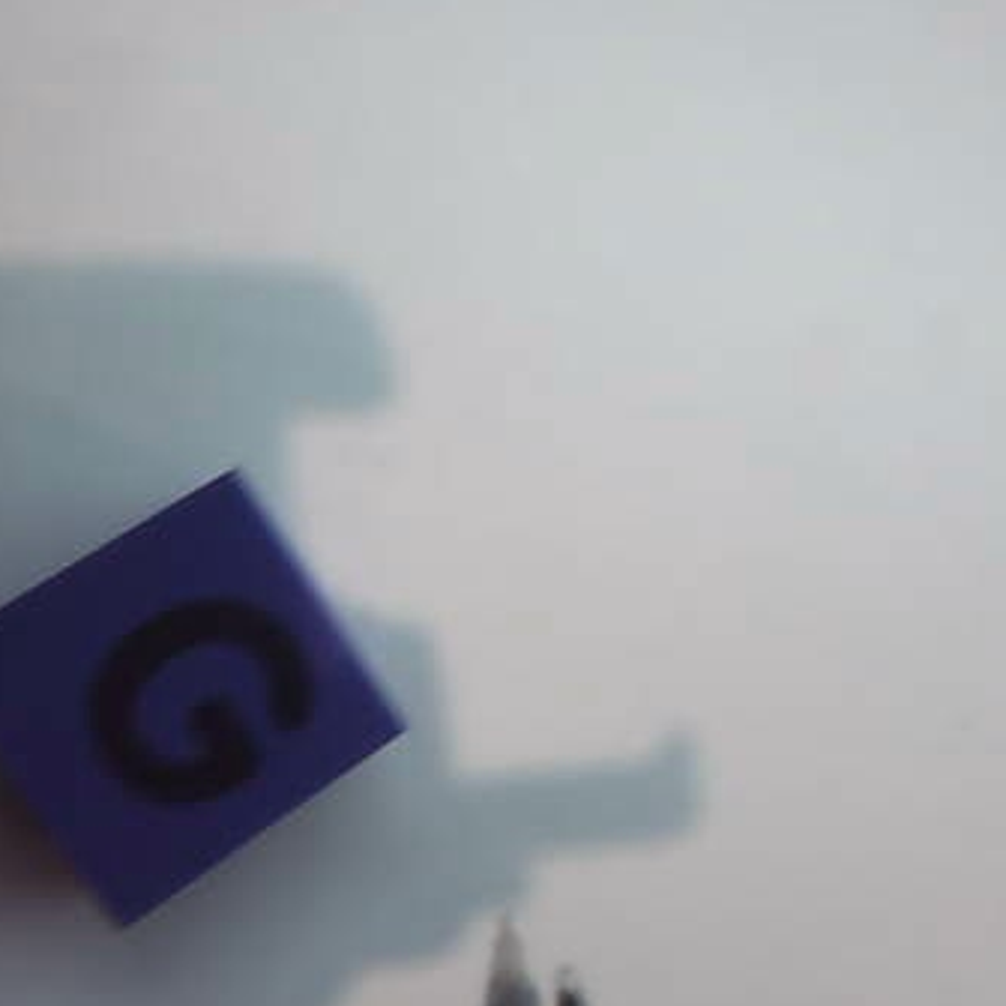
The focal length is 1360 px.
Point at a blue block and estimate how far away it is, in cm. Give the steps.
Pixel: (166, 693)
Endpoints: (82, 562), (260, 828)
Size in pixels = √((260 - 82)² + (828 - 562)²) = 320 px
Real size ≈ 4.9 cm
Depth = focal length · real size / size in pixels = 1360 · 4.9 / 320 = 20.8 cm
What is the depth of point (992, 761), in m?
0.32
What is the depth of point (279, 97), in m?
0.27
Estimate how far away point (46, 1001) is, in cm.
24.6
